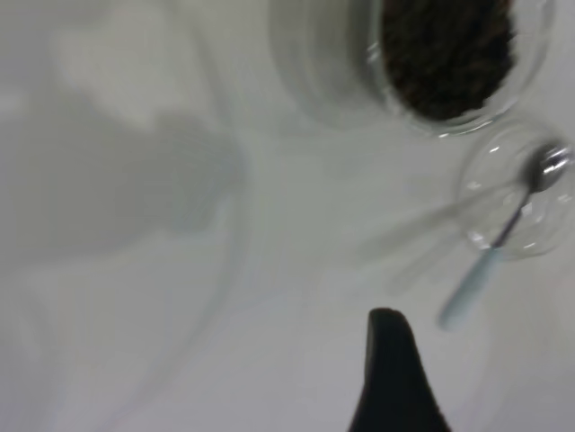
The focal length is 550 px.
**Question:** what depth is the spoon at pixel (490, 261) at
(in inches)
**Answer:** 14 in

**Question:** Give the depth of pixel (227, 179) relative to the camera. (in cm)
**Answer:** 28 cm

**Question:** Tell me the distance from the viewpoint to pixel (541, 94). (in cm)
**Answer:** 34 cm

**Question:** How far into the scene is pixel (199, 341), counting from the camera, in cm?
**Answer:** 30 cm

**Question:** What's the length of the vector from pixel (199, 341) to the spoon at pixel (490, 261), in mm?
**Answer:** 195 mm

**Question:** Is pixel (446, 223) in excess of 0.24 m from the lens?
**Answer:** yes

